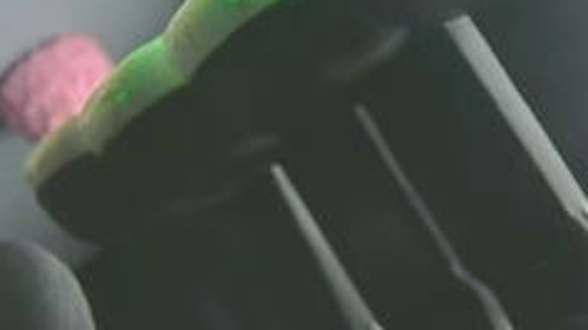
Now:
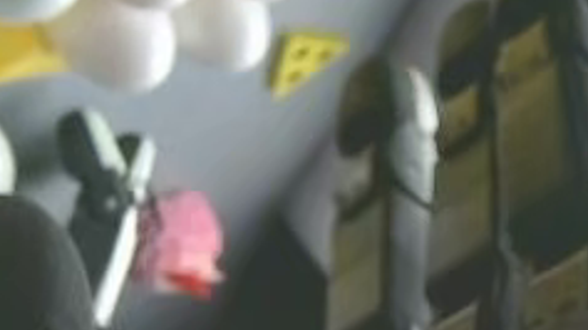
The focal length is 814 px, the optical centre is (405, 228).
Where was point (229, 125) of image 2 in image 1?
out of view
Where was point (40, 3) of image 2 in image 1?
out of view
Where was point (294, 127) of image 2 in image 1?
out of view
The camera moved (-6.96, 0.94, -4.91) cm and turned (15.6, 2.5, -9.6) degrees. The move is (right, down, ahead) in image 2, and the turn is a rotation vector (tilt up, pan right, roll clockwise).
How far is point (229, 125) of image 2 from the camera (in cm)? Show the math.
Match in image 1: out of view, so can't triangulate
Depth by eye ≈ 50.2 cm
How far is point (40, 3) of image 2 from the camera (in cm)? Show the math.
Match in image 1: out of view, so can't triangulate
Depth by eye ≈ 23.4 cm
